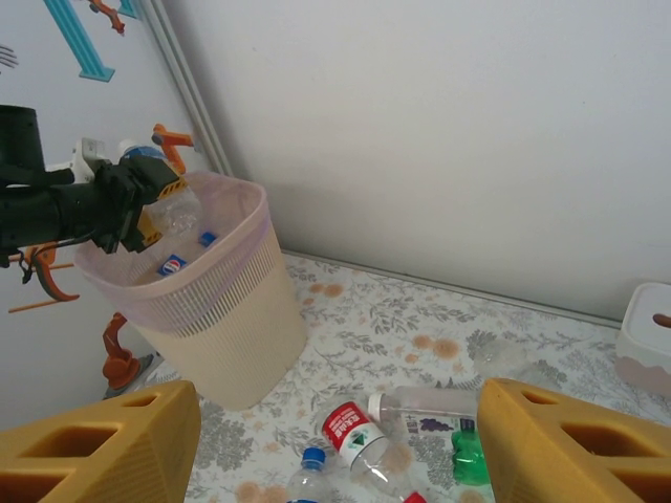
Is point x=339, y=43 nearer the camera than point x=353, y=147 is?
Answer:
yes
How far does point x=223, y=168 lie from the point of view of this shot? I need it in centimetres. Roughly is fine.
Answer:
approximately 92 cm
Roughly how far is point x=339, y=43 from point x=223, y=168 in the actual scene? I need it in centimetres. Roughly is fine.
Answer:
approximately 40 cm
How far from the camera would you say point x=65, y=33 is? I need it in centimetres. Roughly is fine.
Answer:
approximately 64 cm
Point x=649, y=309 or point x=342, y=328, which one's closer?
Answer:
point x=649, y=309
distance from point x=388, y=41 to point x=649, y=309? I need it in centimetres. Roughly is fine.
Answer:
approximately 52 cm
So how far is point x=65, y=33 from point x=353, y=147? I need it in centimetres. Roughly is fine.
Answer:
approximately 49 cm
